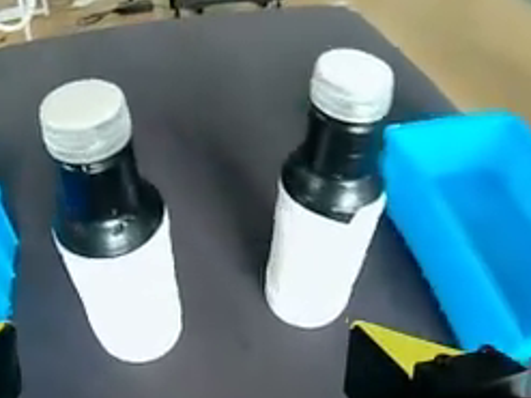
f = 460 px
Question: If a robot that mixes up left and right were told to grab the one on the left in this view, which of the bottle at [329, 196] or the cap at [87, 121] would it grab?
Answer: The bottle.

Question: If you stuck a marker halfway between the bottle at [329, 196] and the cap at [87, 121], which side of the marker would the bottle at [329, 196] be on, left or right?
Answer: Right.

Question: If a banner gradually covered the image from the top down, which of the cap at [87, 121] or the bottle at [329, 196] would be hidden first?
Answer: The cap.

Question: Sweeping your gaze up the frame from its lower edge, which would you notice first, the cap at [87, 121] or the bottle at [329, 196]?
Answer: The bottle.

